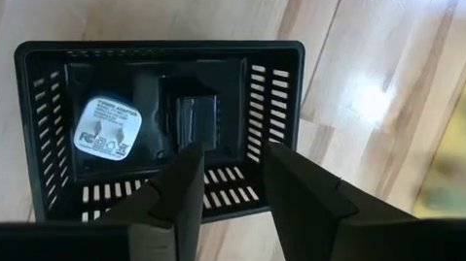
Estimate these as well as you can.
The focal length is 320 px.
When the white plug adapter and the dark block @ 194,118 are slid together sideways, which edge of the dark block @ 194,118 makes contact, right or left? left
Going to the white plug adapter after the dark block @ 194,118, would the gripper head left or right? left
Is the black bin @ 38,126 neither left of the centre nor in the exact middle of the photo? no
Does dragging the black bin @ 38,126 rightward take it away from the middle of the image? no
